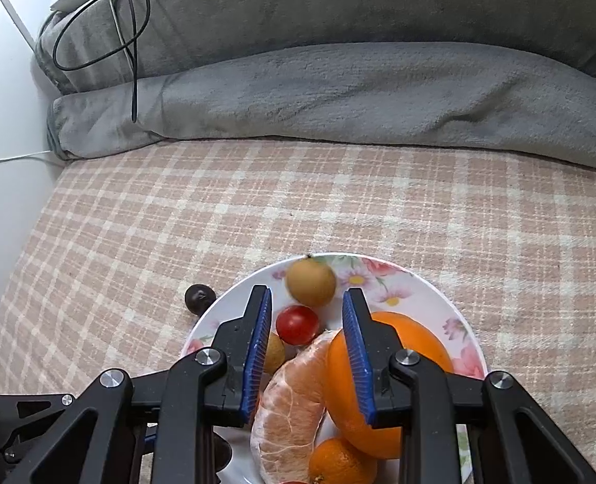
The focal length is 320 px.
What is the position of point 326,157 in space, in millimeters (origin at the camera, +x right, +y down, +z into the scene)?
(25, -75, 275)

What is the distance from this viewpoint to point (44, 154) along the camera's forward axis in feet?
1.305

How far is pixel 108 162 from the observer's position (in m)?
0.378

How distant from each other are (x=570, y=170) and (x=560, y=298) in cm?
12.2

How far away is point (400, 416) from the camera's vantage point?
6.8 centimetres

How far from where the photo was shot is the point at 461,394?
0.231ft

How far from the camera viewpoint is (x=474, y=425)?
0.067m

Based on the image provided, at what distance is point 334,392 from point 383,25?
269mm

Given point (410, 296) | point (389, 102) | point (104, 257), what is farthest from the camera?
point (104, 257)

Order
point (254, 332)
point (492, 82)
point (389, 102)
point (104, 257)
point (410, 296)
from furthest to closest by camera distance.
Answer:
point (104, 257) → point (389, 102) → point (492, 82) → point (410, 296) → point (254, 332)

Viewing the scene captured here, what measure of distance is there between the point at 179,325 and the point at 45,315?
0.665 ft

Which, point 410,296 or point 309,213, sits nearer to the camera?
point 410,296

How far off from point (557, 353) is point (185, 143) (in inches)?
15.90

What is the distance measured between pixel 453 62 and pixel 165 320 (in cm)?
31.3

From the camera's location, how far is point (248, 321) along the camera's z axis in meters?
0.101

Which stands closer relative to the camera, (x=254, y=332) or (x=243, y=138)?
(x=254, y=332)

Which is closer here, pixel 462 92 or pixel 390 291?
pixel 390 291

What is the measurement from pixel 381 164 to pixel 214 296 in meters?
0.171

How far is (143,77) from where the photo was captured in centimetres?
34.1

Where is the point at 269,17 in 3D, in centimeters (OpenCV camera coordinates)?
(-2.7, -20.2, 23.6)

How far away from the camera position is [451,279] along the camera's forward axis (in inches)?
7.72

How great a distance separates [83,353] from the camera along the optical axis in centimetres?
23.9

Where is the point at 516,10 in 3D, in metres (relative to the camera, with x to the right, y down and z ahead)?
(0.173, -0.177, 0.155)
